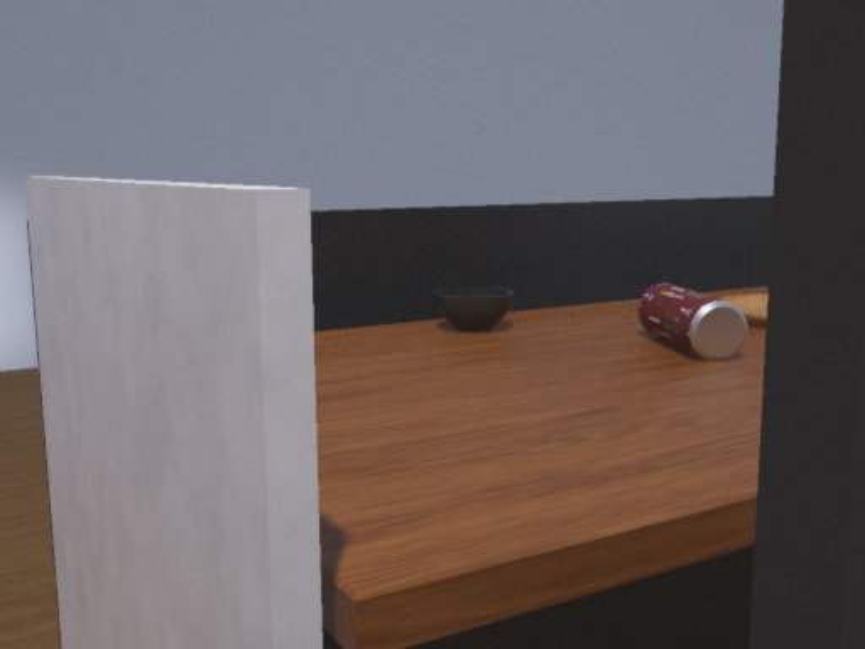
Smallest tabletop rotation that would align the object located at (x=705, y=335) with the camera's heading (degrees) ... 8 degrees
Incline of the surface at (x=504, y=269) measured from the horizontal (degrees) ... 90 degrees
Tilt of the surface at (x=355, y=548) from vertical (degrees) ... 90 degrees
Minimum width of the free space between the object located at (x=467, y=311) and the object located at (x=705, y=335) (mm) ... 127 millimetres
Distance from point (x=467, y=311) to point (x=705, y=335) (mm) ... 241 millimetres
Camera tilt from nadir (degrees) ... 80 degrees
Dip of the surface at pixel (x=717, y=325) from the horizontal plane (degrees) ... 90 degrees
